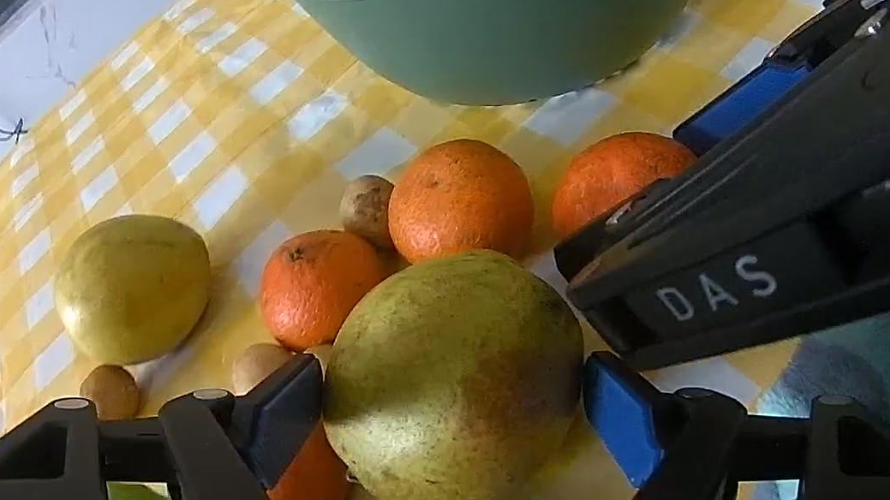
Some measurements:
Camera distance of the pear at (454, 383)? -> about 126mm
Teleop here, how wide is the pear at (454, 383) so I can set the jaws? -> about 62mm
